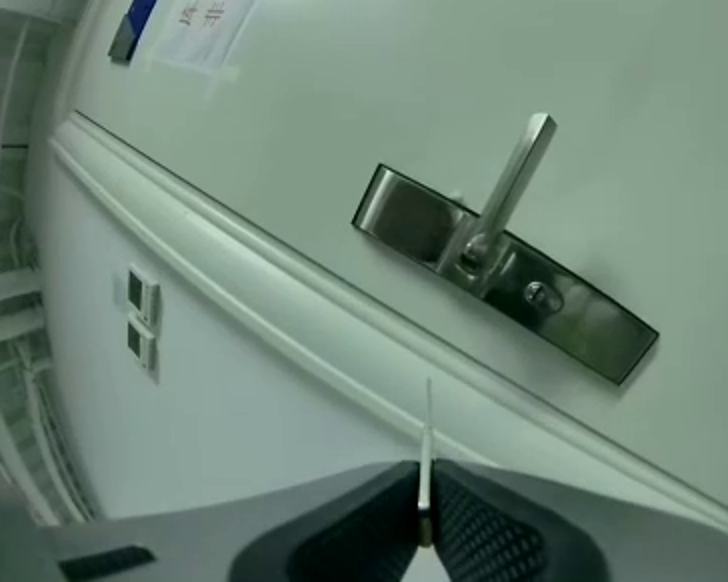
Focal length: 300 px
nearest pick (the point at column 563, row 347, the point at column 329, row 93): The point at column 563, row 347.
farther from viewpoint the point at column 291, row 467 vs the lever handle: The point at column 291, row 467.
the door lock at column 507, row 273 distance to camera: 0.254 meters.
pixel of the small keyhole: column 541, row 293
